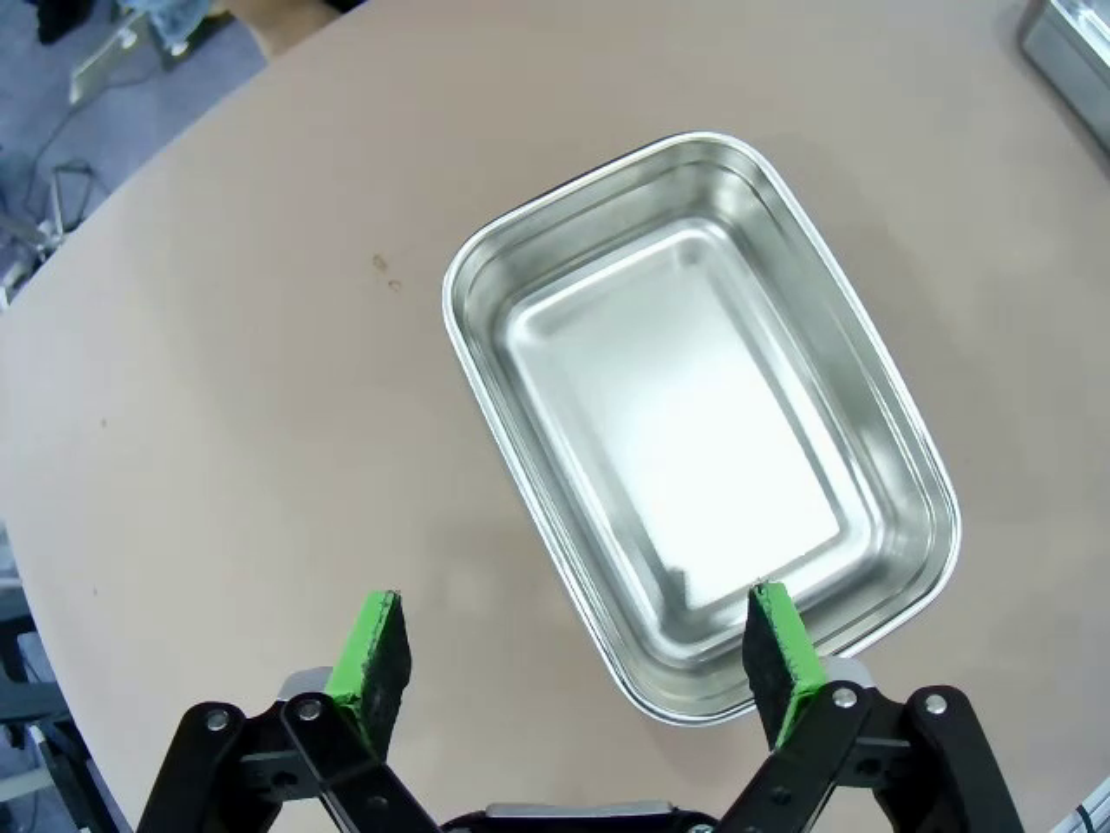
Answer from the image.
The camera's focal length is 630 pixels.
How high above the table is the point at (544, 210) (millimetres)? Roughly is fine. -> ~50 millimetres
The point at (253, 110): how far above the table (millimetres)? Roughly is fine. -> ~0 millimetres
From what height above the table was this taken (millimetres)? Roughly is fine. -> ~250 millimetres
